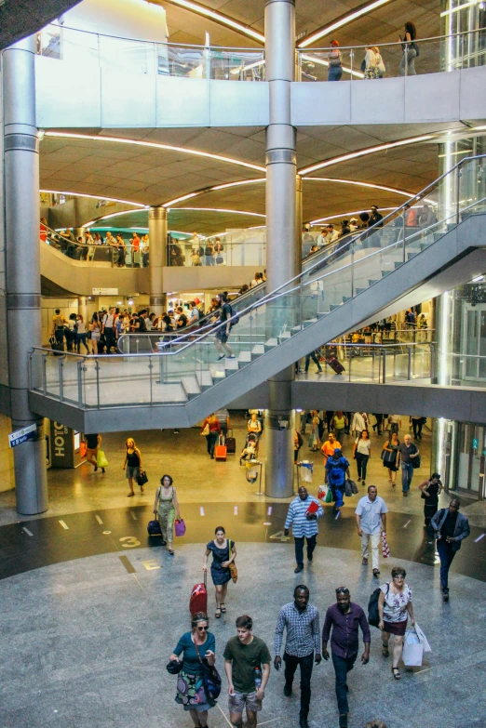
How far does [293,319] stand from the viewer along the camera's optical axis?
13312 mm

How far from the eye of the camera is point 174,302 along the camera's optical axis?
3722cm

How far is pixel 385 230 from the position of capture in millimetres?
12977

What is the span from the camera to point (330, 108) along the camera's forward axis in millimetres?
15219

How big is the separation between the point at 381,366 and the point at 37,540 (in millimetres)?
8283

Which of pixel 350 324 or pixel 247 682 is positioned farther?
pixel 350 324

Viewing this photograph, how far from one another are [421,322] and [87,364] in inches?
586

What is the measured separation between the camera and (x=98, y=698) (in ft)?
24.7

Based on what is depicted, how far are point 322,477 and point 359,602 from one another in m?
7.30

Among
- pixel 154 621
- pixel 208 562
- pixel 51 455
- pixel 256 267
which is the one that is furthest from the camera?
pixel 256 267

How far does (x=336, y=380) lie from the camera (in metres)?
15.7

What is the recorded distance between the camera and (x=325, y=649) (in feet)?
23.0

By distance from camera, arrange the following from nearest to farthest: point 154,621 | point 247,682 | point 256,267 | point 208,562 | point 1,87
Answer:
point 247,682
point 154,621
point 208,562
point 1,87
point 256,267

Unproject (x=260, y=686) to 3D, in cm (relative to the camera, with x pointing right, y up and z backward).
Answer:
(16, -293, -604)

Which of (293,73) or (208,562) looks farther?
(293,73)

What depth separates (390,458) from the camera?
52.0 feet

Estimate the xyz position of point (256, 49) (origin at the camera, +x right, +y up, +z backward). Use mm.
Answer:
(318, 7419, -15719)

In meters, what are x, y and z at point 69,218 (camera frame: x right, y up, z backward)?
(-8.85, 7.45, -34.00)

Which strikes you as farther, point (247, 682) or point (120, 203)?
point (120, 203)

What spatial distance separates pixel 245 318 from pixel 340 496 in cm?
429

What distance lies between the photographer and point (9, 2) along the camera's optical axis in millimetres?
4133

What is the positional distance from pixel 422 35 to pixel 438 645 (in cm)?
1966

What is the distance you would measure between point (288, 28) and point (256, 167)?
486 centimetres
